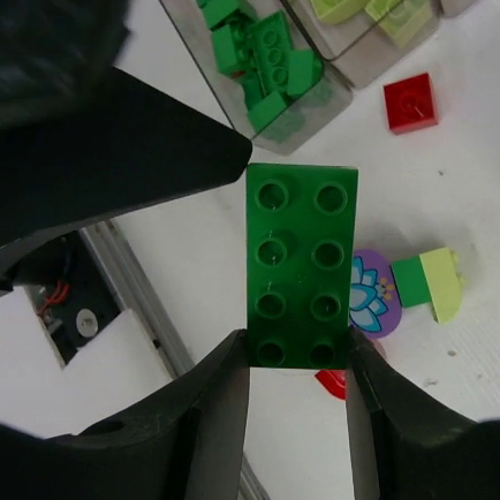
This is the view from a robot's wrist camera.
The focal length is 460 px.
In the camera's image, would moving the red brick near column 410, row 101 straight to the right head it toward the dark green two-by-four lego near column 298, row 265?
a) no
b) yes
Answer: a)
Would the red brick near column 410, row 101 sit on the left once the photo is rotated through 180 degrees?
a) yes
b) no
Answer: a)
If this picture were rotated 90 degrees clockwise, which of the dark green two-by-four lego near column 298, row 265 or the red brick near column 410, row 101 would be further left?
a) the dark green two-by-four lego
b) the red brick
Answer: a)
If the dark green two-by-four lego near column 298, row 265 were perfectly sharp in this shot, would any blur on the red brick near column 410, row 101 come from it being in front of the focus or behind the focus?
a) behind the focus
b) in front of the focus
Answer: a)
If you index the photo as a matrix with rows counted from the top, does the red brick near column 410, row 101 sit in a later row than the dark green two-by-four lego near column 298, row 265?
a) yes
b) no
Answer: b)
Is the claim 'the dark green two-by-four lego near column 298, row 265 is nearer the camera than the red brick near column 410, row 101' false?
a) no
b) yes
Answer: a)
